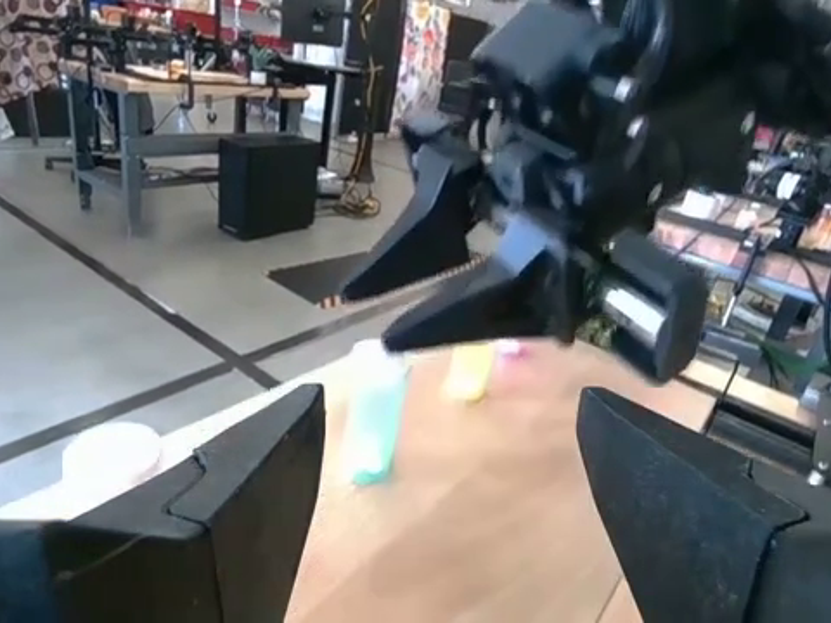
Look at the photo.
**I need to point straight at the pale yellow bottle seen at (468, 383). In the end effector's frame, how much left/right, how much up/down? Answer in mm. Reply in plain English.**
The alignment correction needed for the pale yellow bottle seen at (468, 383) in the tool frame is 22 millimetres to the right and 95 millimetres down.

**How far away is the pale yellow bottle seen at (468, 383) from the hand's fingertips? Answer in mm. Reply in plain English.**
Measured at the fingertips, my distance to the pale yellow bottle seen at (468, 383) is 225 millimetres.

